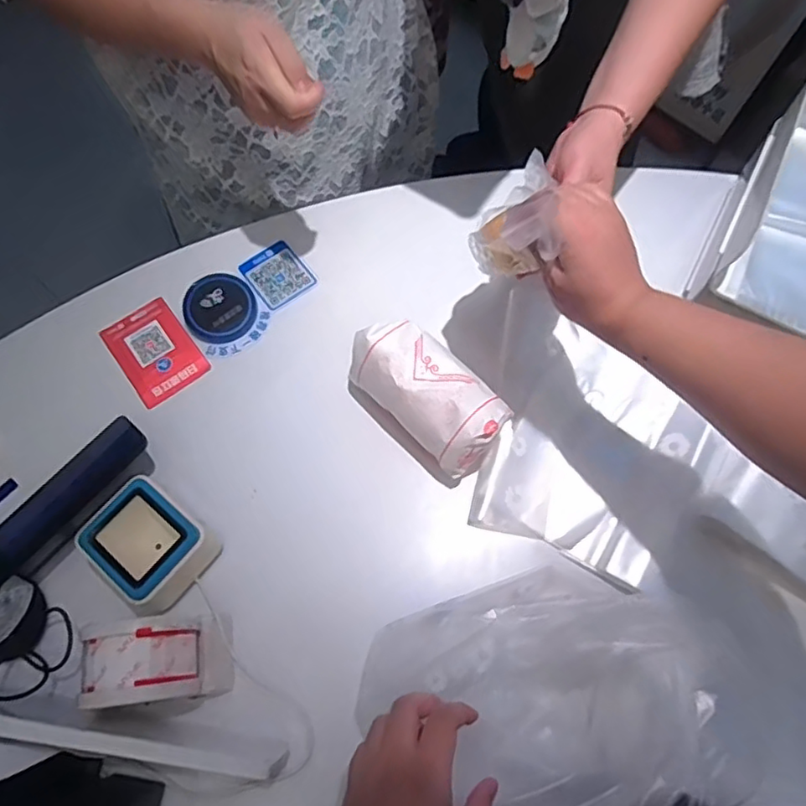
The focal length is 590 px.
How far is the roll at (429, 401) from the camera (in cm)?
58.4
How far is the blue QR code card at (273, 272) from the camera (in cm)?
68.5
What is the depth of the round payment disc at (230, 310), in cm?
66.1
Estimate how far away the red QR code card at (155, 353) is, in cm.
65.6
